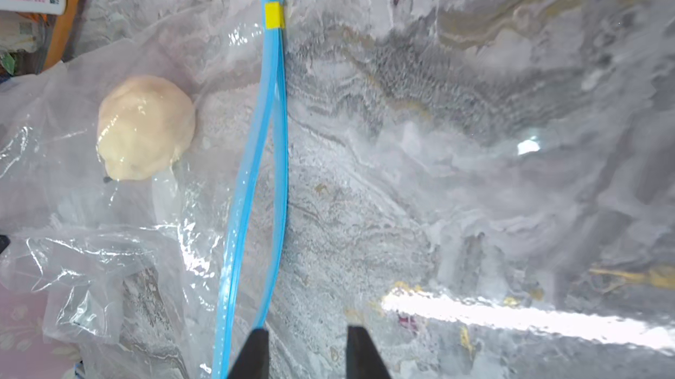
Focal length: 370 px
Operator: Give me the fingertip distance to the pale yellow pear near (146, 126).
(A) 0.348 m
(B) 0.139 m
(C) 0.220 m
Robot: C
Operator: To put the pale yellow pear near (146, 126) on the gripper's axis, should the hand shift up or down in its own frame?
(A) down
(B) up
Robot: A
